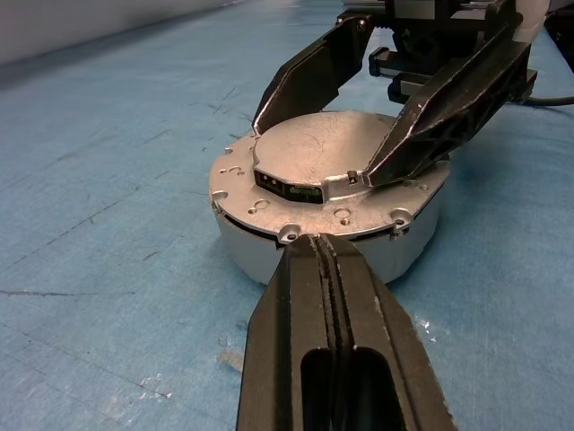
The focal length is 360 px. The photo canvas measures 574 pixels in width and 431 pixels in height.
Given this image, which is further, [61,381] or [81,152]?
[81,152]

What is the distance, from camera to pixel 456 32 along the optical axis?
0.142 m

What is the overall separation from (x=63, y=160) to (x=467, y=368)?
0.918ft

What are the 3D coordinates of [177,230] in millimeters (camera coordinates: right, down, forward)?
(-55, 6, 177)

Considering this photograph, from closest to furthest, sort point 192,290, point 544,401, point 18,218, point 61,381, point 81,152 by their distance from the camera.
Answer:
point 544,401
point 61,381
point 192,290
point 18,218
point 81,152

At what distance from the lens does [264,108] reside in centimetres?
15.3

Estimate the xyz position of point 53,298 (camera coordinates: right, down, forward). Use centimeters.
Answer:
(-10.0, 3.4, 14.8)

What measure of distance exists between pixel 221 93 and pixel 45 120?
0.551ft

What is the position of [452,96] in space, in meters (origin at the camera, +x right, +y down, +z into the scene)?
(0.055, -0.041, 0.116)

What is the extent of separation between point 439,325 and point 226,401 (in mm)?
76

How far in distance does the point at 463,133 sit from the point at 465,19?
5.2cm

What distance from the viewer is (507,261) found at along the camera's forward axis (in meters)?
0.141

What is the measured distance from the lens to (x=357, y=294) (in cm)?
7.0

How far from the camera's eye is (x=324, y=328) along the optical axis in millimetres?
62

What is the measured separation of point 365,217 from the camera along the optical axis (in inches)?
4.40

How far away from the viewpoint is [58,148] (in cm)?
27.3

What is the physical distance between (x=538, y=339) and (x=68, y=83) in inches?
19.82

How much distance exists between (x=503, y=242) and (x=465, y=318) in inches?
1.83

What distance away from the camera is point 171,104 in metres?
0.324

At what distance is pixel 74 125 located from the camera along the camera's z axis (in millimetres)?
309

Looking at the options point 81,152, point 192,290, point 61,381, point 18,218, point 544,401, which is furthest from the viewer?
point 81,152

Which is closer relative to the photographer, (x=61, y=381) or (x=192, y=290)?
(x=61, y=381)

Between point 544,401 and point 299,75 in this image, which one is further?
point 299,75
